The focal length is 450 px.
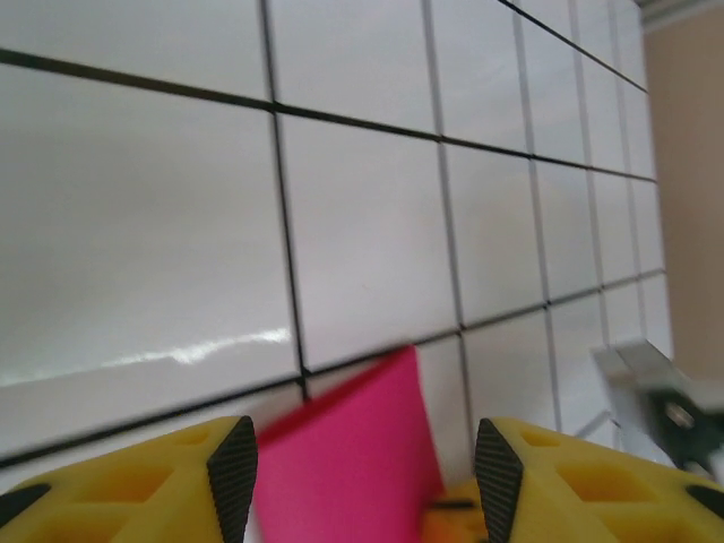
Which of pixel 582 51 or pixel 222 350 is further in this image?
pixel 582 51

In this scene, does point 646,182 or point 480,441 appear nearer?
point 480,441

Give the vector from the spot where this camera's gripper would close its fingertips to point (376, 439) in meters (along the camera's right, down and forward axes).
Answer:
(0.005, 0.035, 0.093)

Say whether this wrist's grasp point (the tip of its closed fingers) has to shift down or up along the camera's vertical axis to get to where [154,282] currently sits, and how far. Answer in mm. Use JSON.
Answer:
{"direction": "up", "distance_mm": 32}

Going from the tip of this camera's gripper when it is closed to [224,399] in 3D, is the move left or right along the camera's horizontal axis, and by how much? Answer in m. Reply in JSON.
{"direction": "left", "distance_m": 0.045}

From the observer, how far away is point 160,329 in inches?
5.22

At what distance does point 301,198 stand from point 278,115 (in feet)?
0.10

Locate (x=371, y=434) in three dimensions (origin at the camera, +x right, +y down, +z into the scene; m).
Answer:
(0.005, 0.066, 0.184)

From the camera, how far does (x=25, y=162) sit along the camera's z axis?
0.11 meters

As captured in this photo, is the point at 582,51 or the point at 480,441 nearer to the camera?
the point at 480,441

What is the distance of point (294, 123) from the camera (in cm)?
17.0

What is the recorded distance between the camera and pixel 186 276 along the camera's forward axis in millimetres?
139

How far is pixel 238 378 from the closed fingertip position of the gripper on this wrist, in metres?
0.07

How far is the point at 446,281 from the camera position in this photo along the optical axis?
227mm

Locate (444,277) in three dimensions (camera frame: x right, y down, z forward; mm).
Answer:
(42, 2, 226)

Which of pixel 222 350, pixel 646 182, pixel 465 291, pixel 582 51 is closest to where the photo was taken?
pixel 222 350

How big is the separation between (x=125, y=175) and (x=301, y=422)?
100mm

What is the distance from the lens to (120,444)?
124 millimetres

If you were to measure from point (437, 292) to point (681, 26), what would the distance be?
1.859 ft

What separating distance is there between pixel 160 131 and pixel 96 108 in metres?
0.02

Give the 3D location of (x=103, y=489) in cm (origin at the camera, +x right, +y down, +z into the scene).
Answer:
(-3.8, 3.2, 6.6)

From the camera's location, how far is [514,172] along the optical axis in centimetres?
28.1

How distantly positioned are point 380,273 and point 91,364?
11.4cm

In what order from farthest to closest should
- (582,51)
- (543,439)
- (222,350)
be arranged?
1. (582,51)
2. (222,350)
3. (543,439)

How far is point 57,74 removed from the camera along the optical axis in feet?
0.39

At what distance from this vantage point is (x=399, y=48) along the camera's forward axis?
214mm

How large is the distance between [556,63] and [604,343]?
0.734 feet
